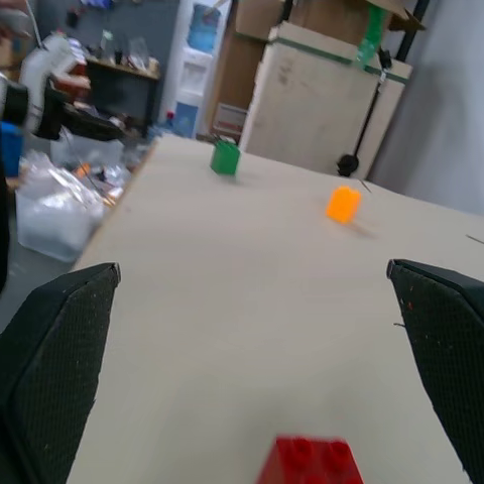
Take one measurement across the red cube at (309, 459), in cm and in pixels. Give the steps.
Actual span ≈ 3.4 cm
Endpoints: (266, 459), (354, 459)
Apparent span = 354 − 266 = 88 px
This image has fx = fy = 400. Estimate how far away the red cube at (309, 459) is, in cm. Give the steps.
Depth = focal length × actual span ÷ apparent span = 400 × 3.4 ÷ 88 = 15.5 cm
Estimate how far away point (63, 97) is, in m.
0.45
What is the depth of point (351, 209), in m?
0.55
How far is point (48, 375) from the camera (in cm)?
6.4
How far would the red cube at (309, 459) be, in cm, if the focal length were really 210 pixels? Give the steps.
Depth = focal length × actual span ÷ apparent span = 210 × 3.4 ÷ 88 = 8.1 cm
